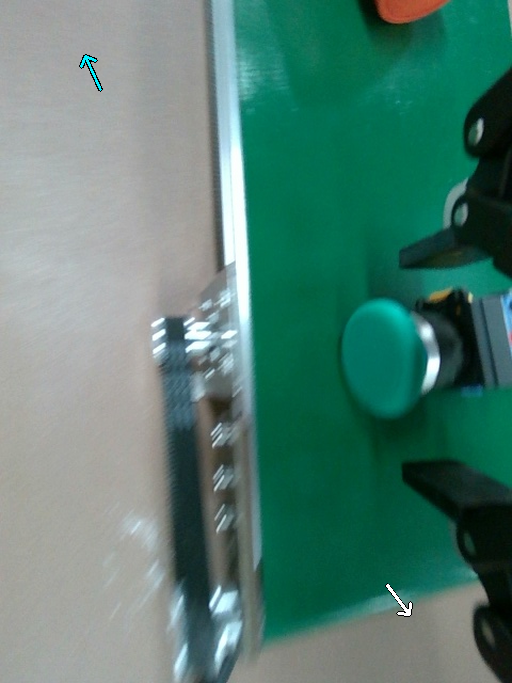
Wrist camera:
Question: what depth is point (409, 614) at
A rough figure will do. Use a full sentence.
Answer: Point (409, 614) appears at a camera distance of 23 centimeters.

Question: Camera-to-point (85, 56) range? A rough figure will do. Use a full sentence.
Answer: The range from the camera to point (85, 56) is 21 centimeters.

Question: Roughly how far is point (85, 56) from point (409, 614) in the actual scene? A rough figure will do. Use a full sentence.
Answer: distance from point (85, 56) to point (409, 614) is roughly 35 centimeters

